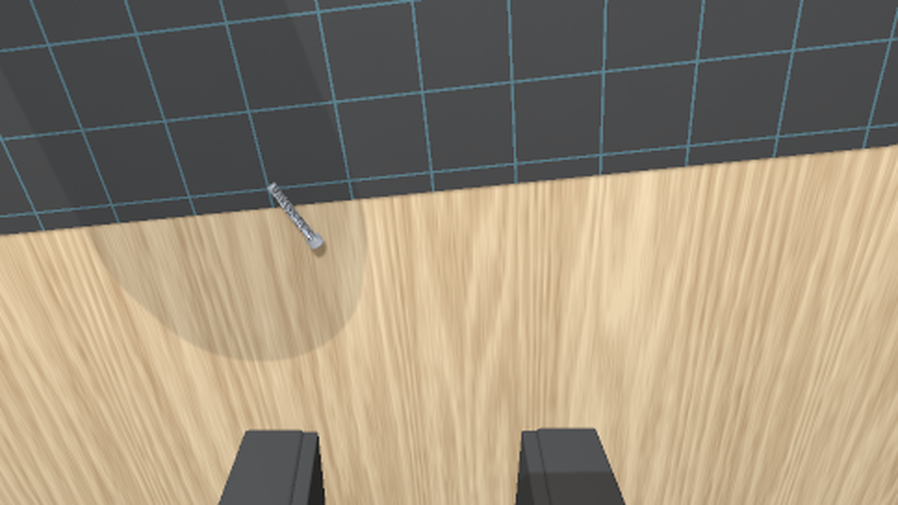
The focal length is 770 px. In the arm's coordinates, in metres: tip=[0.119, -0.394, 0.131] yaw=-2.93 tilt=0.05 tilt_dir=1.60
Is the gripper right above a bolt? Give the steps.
Bolt: pixel (295, 218)
Going straight down, the gripper lands at: (421, 154)
Error right in the picture: about -0.037 m
Error up in the picture: about -0.019 m
Picture right, in the arm's axes = (cos(yaw), sin(yaw)) = (cos(-2.93), sin(-2.93)) = (-0.978, -0.210)
Picture up, in the arm's axes = (-sin(yaw), cos(yaw)) = (0.210, -0.978)
Move = error right * picture right + error up * picture up = -0.037 * (-0.978, -0.210) + (-0.019) * (0.210, -0.978) = (0.032, 0.026) m
Goal = tip + move = (0.119, -0.394) + (0.032, 0.026) = (0.151, -0.368) m
Length of the move = sqrt(0.032^2 + 0.026^2) = 0.041 m
Lined up (within 0.02 m)? 0.041 >= 0.02, so no
